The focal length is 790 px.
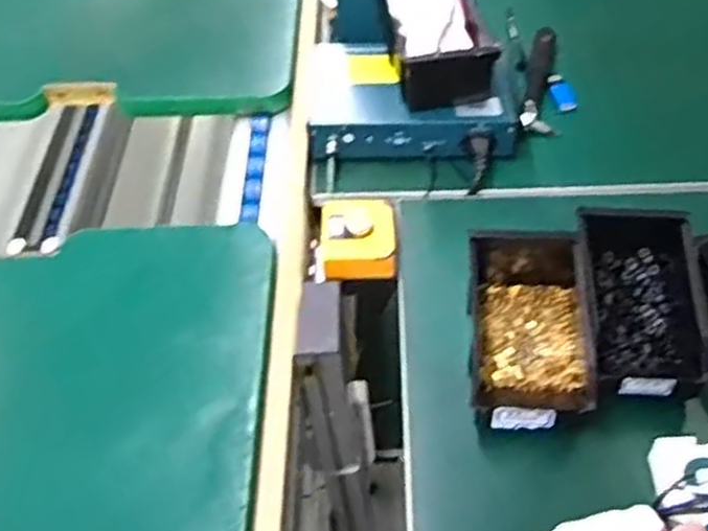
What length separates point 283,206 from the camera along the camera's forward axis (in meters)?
0.820

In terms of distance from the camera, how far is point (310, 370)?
719 mm

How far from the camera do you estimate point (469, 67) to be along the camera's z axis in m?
0.850

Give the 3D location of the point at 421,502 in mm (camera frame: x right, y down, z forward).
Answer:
(57, 199, 663)

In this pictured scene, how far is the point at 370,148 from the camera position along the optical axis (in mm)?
885

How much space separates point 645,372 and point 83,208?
1020 mm

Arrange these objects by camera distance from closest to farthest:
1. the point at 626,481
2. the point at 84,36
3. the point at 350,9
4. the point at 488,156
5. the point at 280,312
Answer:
the point at 626,481, the point at 280,312, the point at 488,156, the point at 350,9, the point at 84,36

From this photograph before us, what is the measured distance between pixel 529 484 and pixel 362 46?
56.8 cm

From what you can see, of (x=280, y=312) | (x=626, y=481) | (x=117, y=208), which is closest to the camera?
(x=626, y=481)

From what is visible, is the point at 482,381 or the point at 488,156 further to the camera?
the point at 488,156

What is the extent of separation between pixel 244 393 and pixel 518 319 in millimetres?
261

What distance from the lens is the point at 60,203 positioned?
4.556 feet

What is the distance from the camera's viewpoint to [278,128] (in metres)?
0.925

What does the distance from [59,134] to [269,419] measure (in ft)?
3.235

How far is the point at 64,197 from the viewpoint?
1.391 meters

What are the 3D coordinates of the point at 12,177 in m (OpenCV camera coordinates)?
(-0.587, -0.152, 1.432)

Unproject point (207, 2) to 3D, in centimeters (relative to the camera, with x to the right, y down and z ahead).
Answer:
(-23.0, -41.7, 128.6)

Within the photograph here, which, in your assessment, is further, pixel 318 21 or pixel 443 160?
pixel 318 21

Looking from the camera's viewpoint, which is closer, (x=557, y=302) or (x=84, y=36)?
(x=557, y=302)

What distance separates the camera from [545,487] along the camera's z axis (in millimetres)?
665

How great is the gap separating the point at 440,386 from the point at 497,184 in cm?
27.5

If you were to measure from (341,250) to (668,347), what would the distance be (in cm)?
32.4

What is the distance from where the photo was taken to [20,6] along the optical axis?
119.6 centimetres
